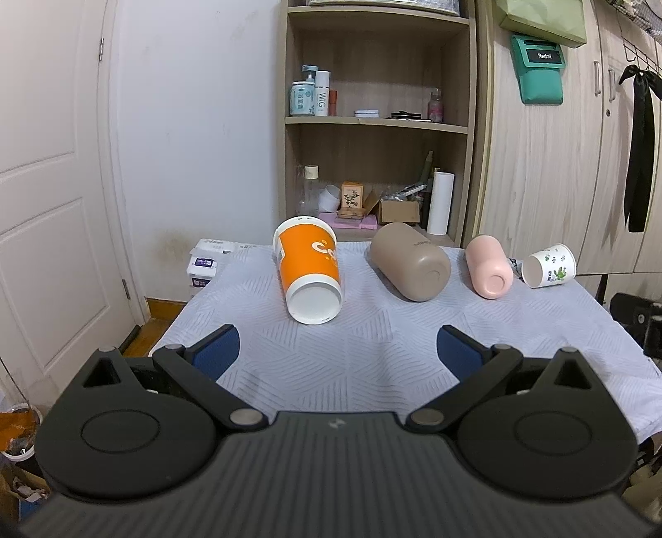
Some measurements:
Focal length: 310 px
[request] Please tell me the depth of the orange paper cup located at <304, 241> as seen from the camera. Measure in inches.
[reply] Looking through the camera, the orange paper cup located at <304, 241> is about 14.2 in away.
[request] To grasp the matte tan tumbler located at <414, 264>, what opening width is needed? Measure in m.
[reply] The matte tan tumbler located at <414, 264> is roughly 0.068 m across.
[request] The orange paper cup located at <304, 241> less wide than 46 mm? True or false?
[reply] false
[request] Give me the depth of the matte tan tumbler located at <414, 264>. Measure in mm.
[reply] In camera coordinates, the matte tan tumbler located at <414, 264> has a depth of 345 mm.
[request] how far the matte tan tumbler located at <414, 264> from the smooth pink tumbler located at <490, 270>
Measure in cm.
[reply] Between the matte tan tumbler located at <414, 264> and the smooth pink tumbler located at <490, 270>, the distance is 11.0 cm.
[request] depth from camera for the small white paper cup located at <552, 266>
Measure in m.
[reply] In camera coordinates, the small white paper cup located at <552, 266> has a depth of 0.380 m.
